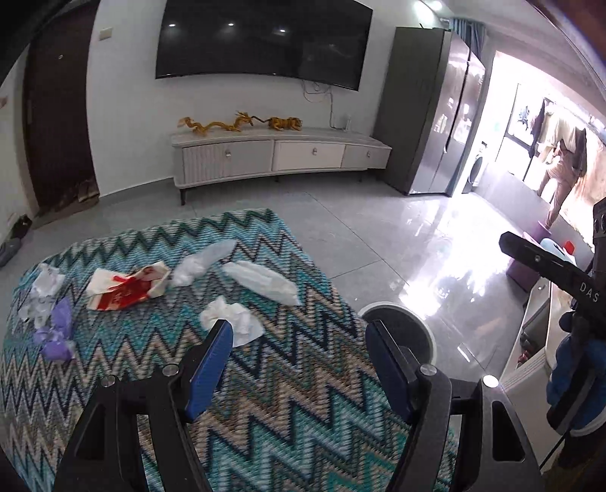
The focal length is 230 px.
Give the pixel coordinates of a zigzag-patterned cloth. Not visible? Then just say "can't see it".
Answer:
(x=265, y=397)
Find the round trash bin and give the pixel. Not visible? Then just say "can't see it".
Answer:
(x=420, y=326)
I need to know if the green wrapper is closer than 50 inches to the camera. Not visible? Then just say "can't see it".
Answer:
can't see it
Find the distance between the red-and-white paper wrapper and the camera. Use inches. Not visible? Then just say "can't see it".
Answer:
10.0
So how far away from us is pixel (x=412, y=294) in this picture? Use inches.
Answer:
40.1
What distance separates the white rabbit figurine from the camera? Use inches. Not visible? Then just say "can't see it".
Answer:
can't see it
